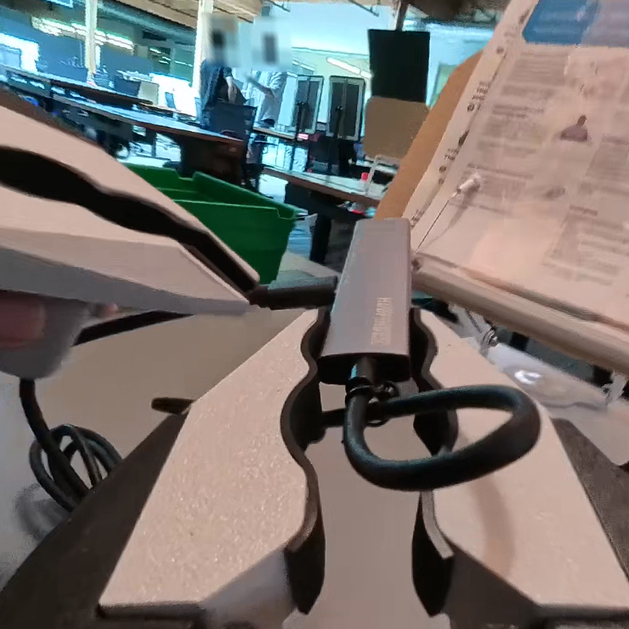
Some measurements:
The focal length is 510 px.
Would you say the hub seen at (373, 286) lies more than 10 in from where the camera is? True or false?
false
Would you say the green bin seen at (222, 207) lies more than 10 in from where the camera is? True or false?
true
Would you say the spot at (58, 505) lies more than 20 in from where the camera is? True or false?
false
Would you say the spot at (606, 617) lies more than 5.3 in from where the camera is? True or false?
false
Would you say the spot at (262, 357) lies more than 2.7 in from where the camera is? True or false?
true
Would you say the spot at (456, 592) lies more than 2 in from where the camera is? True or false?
true
